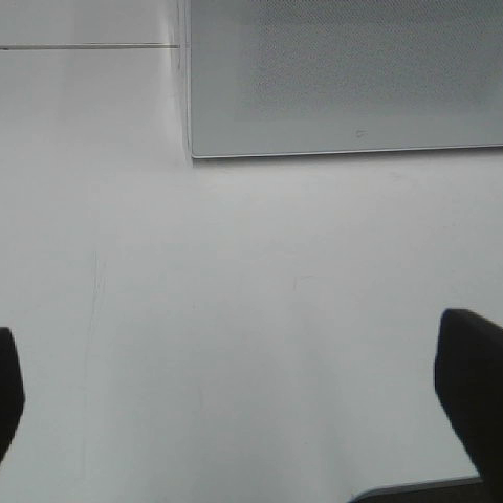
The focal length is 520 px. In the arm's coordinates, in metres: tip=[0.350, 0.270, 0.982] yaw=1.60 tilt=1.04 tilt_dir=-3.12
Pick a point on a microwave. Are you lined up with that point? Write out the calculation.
Microwave: pixel (370, 73)
Going straight down, the gripper lands: below the image
Error right in the image ≈ 0.132 m
Error up in the image ≈ 0.352 m
Image right, in the arm's axes = (cos(yaw), sin(yaw)) = (cos(1.60), sin(1.60)) = (-0.029, 1.000)
Image up, in the arm's axes = (-sin(yaw), cos(yaw)) = (-1.000, -0.029)
Move = error right × image right + error up × image up = 0.132 × (-0.029, 1.000) + 0.352 × (-1.000, -0.029) = (-0.356, 0.122) m
New position = tip + move = (0.350, 0.270) + (-0.356, 0.122) = (-0.006, 0.392) m
Distance to move = √((-0.356)² + 0.122²) = 0.376 m
Lined up (within 0.02 m)? 0.376 ≥ 0.02, so no
